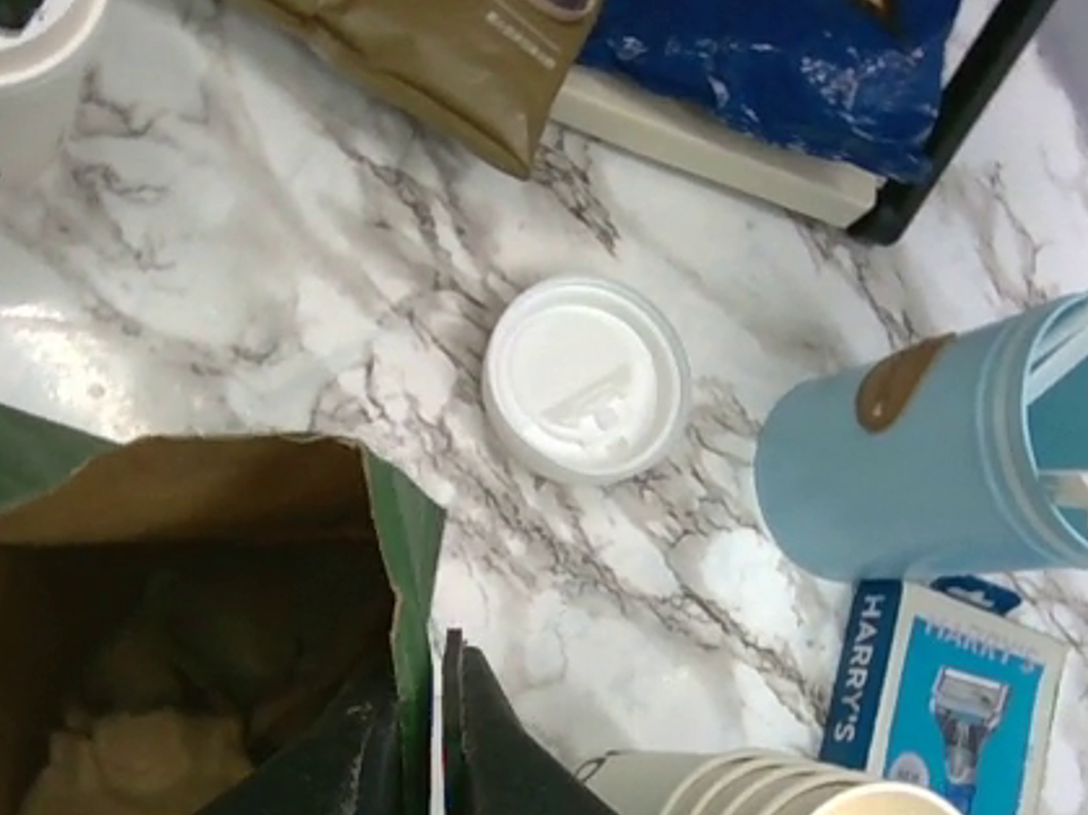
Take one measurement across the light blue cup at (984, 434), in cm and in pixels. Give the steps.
Real size ≈ 9.5 cm
Opposite edges: (979, 330), (992, 569)
Size in pixels = sqrt((992 - 979)^2 + (569 - 330)^2) = 239 px
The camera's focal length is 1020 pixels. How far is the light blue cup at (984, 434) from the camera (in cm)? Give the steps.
Depth = focal length * real size / size in pixels = 1020 * 9.5 / 239 = 40.5 cm
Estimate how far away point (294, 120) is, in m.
0.436
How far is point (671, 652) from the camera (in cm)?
47.9
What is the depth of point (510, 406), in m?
0.436
